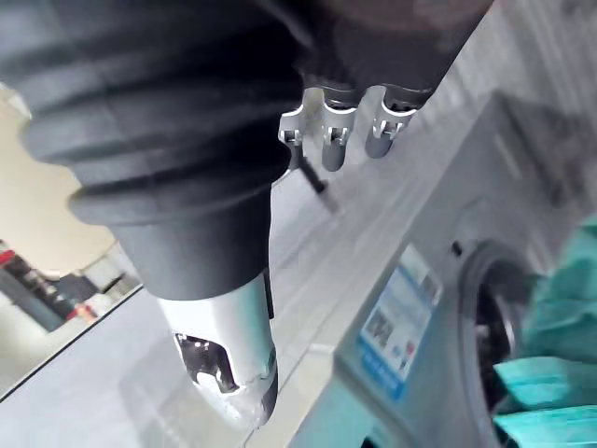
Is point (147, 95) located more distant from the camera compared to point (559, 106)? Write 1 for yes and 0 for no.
0
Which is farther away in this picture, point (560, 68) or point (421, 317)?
point (560, 68)
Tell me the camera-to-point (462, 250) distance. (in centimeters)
34.6
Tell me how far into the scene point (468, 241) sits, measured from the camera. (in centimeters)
36.1
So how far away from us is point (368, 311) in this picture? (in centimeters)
23.2
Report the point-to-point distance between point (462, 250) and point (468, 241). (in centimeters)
2.5
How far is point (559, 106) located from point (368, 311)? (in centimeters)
61.1
